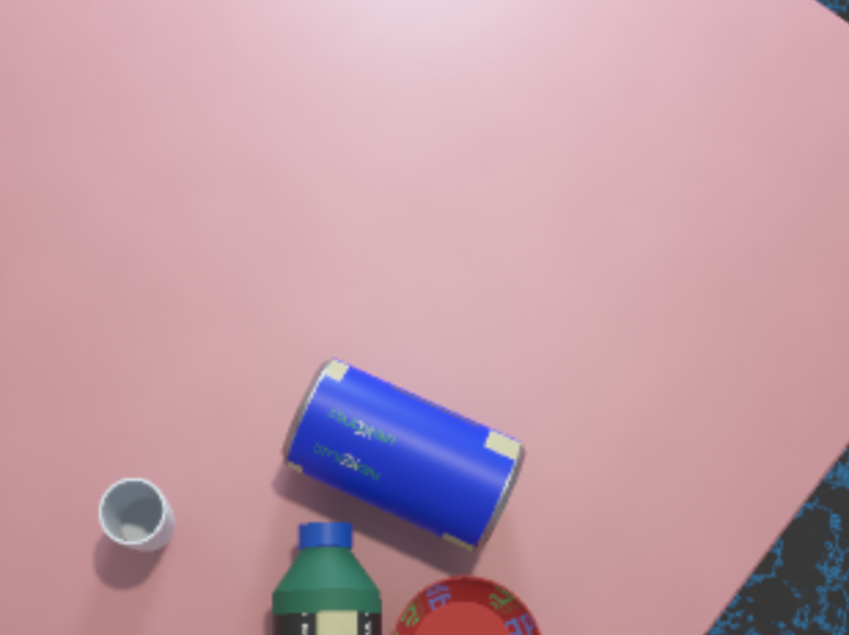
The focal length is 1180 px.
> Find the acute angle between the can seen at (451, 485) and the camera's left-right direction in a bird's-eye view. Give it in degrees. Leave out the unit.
24
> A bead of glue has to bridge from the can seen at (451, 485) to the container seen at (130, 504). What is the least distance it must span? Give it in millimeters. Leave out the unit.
68
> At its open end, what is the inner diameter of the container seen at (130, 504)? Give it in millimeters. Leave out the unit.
32
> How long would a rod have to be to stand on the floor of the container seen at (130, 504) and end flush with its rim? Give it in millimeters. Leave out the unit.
53
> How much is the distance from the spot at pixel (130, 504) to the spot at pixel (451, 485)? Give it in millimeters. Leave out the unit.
188
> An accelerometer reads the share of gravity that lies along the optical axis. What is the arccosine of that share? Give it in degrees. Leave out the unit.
18
